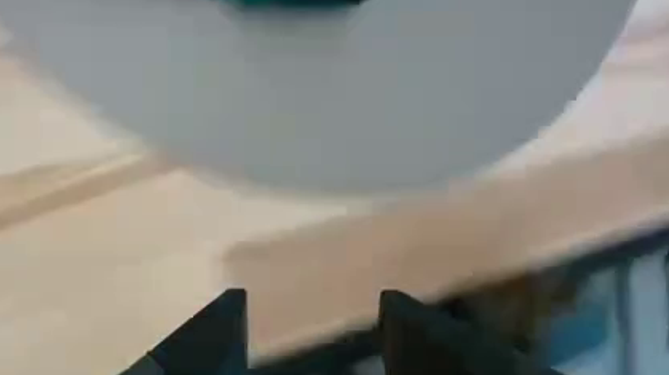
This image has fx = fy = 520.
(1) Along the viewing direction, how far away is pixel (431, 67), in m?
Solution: 0.242 meters.
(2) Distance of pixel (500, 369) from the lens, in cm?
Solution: 7.2 centimeters.
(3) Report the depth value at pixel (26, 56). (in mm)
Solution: 165 millimeters.
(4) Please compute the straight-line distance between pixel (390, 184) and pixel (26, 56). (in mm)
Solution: 150 millimeters.
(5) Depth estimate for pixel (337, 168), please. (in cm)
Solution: 22.1 centimeters.
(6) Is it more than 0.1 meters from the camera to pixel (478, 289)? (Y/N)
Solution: Y.
